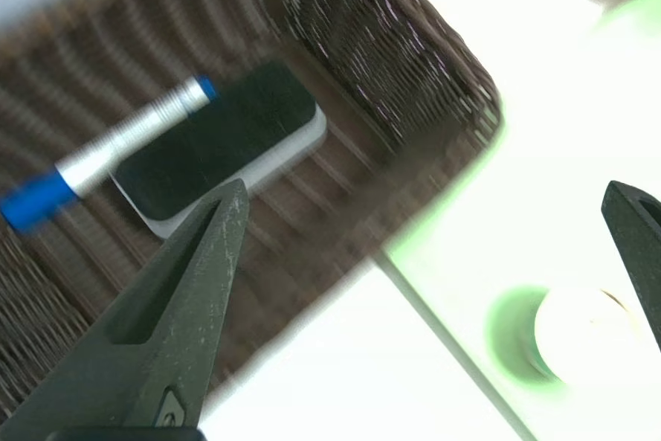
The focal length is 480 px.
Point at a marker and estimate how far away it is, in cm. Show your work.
Pixel: (32, 204)
Edge pixels: (6, 219), (214, 87)
Size in the image = sqrt((214 - 6)^2 + (219 - 87)^2) = 246 px
Physical size: about 14.6 cm
Depth = focal length * physical size / size in the image = 480 * 14.6 / 246 = 28.5 cm
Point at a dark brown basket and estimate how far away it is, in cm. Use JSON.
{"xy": [207, 8], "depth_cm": 29.4}
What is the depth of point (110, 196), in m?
0.309
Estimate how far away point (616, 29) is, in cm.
40.0
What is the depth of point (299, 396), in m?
0.314
